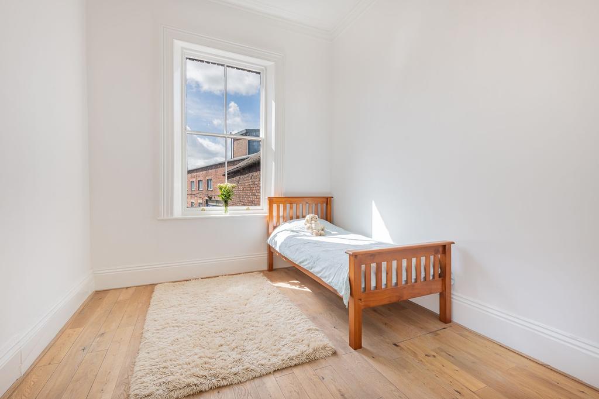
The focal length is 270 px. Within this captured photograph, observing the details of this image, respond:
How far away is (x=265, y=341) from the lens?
1.59 metres

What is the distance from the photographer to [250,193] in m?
3.19

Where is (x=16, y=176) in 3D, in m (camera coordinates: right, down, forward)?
(-1.46, -0.12, 1.38)

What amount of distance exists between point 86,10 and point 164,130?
1.15m

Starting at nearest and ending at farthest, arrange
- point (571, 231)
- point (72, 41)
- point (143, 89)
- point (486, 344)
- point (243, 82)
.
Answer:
point (571, 231) → point (486, 344) → point (72, 41) → point (143, 89) → point (243, 82)

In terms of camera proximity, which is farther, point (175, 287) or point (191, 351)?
point (175, 287)

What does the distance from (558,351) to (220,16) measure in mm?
3769

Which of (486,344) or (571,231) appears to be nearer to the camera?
(571,231)

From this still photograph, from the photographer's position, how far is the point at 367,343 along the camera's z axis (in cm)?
161

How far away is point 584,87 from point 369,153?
159 centimetres

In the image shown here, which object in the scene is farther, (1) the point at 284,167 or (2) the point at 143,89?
(1) the point at 284,167

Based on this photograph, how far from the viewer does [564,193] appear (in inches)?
53.9

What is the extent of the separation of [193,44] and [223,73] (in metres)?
0.41

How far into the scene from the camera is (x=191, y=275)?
2768 mm

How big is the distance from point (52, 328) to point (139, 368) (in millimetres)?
804

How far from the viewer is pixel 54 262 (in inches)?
69.6

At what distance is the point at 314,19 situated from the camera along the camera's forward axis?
3.14 meters

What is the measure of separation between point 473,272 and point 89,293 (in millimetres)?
3025

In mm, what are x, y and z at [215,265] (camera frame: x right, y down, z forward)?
(-893, 706, 2867)

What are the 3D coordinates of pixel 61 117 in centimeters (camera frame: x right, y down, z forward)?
(-167, -57, 189)

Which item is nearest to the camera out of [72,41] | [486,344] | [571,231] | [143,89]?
[571,231]

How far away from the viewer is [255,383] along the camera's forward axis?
4.20 feet

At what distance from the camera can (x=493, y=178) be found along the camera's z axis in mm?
1670
